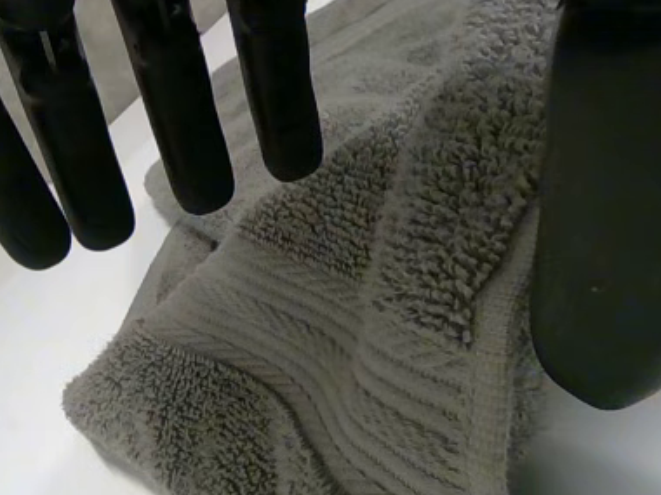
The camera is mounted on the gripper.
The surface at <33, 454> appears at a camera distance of 29.9 cm.
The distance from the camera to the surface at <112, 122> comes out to 72.5 cm.
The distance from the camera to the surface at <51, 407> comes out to 32.2 cm.
